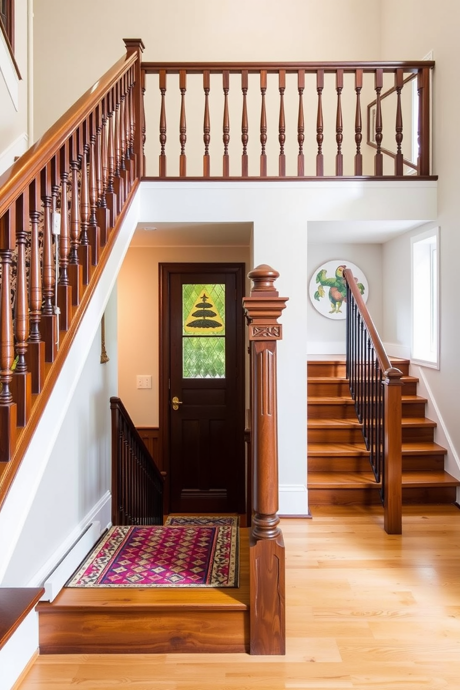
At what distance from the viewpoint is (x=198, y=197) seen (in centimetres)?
387

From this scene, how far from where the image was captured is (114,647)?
228 centimetres

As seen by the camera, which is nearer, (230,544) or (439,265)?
(230,544)

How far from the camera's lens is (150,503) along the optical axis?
483 cm

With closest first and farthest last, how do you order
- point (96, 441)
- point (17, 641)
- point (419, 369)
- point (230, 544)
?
point (17, 641)
point (230, 544)
point (96, 441)
point (419, 369)

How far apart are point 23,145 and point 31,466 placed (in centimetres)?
235

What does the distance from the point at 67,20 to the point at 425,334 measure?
5.02 m

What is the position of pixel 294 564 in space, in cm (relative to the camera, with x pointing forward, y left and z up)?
(300, -37, -127)

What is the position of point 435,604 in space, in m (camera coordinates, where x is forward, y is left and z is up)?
(2.55, -1.01, -1.27)

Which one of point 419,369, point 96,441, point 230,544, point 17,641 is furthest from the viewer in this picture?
point 419,369

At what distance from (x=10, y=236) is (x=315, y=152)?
4.96 m

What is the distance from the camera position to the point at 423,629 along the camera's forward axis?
236cm

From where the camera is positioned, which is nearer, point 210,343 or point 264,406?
point 264,406

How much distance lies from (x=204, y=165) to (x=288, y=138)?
2302 millimetres

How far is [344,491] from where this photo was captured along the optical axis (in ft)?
12.6

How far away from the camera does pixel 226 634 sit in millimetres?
2289

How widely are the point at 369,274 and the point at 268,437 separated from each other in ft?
12.5

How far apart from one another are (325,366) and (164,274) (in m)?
1.98

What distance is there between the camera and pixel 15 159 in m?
3.01

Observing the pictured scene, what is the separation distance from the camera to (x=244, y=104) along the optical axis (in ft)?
12.5

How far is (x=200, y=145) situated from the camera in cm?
575

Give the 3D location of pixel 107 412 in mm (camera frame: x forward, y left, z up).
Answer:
(3803, 895, -492)
